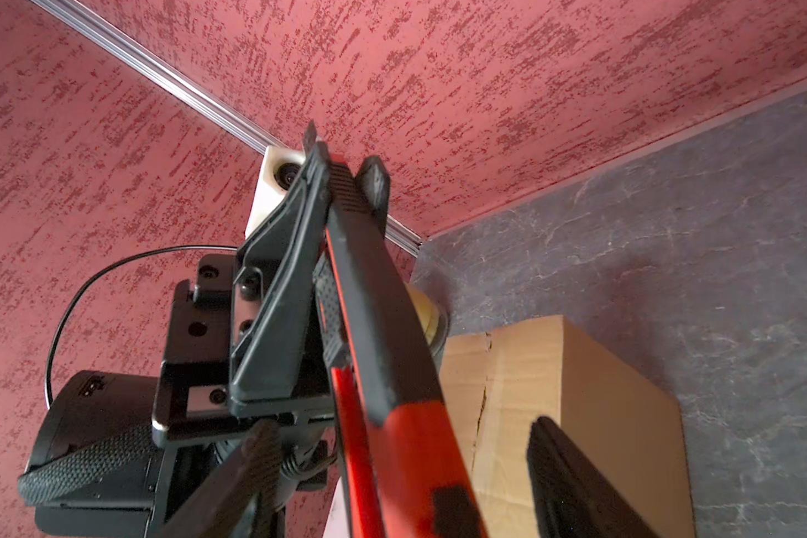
How far must the arm move sideways so the gripper is aligned with the box located at [563, 393]? Tell me briefly.
=> Just about 11.2 cm to the right.
